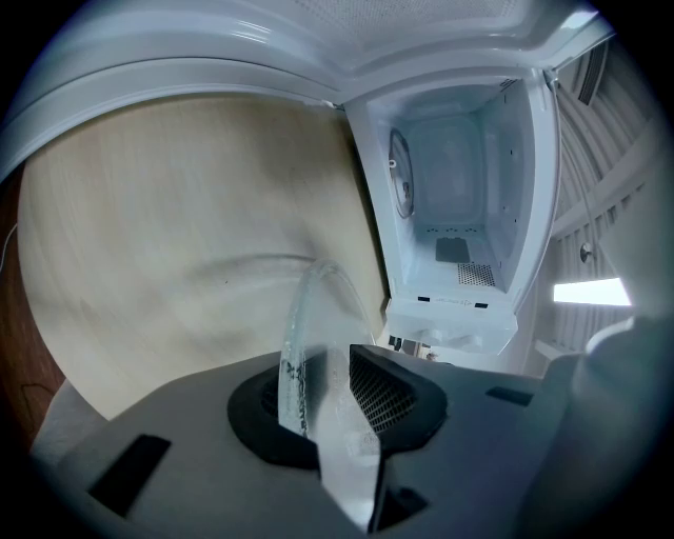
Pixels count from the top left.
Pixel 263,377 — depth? ~6.2cm
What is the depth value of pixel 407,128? ~27.0cm
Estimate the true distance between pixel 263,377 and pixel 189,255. ~7.6cm
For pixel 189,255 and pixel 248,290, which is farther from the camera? pixel 248,290
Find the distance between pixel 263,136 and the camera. ~9.5cm
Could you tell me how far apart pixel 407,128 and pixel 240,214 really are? ~39.8cm
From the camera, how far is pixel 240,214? ~9.3cm
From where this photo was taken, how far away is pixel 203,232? ~7.6cm
